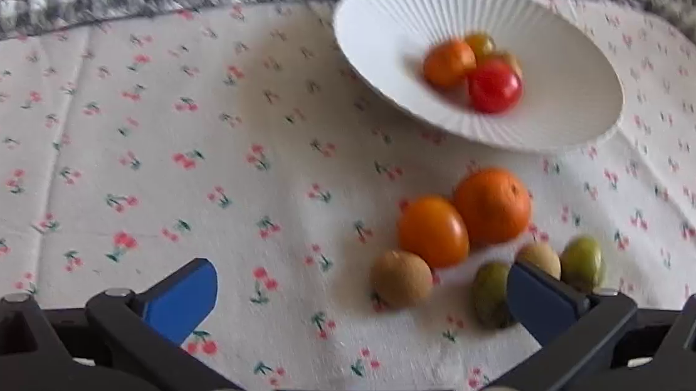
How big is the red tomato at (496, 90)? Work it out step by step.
True size ≈ 3.5 cm
Edges: (475, 70), (512, 106)
Size in the image = √((512 − 475)² + (106 − 70)²) = 52 px
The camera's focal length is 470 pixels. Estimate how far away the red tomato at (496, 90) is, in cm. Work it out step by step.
Depth = focal length × true size ÷ size in the image = 470 × 3.5 ÷ 52 = 31.6 cm
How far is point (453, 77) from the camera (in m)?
0.31
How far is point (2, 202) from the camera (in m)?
0.21
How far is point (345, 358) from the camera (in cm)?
19.2
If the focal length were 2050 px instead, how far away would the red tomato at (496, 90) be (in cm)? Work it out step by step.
Depth = focal length × true size ÷ size in the image = 2050 × 3.5 ÷ 52 = 138.0 cm
